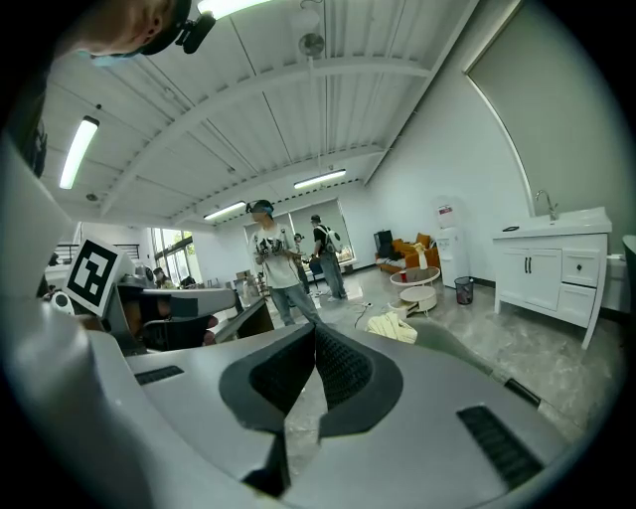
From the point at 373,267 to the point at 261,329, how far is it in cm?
364.6

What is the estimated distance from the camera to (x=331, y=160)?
273.5 centimetres

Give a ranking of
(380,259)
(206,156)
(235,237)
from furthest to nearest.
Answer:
1. (235,237)
2. (380,259)
3. (206,156)

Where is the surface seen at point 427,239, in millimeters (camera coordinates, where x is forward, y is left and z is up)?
(2304, -1950, 225)

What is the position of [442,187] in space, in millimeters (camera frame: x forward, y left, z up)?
(1745, -1856, 955)

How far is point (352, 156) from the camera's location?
8.863ft

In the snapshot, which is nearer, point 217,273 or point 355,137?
point 355,137

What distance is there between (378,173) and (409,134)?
60.90 inches

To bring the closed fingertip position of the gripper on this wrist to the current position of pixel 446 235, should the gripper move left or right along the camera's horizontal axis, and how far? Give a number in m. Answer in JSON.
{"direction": "right", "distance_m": 1.715}

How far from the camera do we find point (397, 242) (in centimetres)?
327.0

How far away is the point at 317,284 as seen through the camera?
4287 millimetres

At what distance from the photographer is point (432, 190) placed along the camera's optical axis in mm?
1959

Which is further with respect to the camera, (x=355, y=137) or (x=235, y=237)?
(x=235, y=237)

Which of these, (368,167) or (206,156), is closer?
(206,156)

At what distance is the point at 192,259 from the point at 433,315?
686.5 centimetres

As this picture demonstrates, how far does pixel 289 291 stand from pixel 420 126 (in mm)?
2983

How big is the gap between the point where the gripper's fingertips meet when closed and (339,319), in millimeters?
2082

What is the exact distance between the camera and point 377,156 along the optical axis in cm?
297.6

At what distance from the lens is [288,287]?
1397mm

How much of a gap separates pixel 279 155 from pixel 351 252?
10.601 feet

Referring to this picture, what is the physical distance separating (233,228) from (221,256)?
108.8 centimetres

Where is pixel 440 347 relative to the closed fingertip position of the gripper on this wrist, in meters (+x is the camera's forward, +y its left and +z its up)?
(0.203, -0.355, -0.217)

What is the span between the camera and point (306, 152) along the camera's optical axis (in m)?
2.523

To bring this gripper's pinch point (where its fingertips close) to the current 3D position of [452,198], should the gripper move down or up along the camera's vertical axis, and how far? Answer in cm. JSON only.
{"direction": "up", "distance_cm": 79.8}

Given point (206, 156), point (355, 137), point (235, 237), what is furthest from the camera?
point (235, 237)

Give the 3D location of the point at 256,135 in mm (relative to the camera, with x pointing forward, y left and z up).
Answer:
(1768, 872, 1678)

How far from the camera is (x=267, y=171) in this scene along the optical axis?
2779mm
